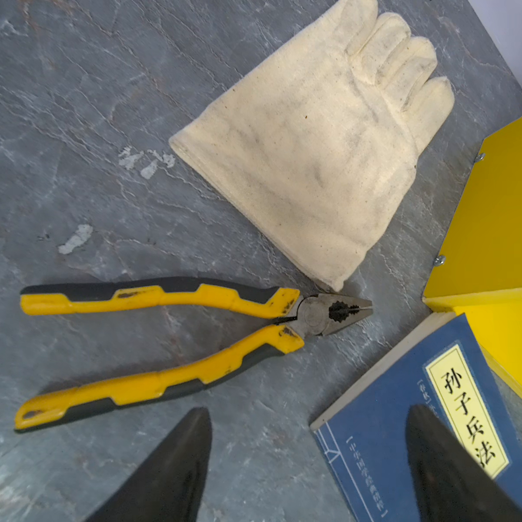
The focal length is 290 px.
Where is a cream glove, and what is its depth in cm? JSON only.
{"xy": [308, 142], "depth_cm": 20.5}
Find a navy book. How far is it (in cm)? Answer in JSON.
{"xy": [433, 370], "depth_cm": 20.2}
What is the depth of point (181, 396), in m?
0.137
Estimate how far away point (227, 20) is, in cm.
20.2
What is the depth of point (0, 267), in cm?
12.8
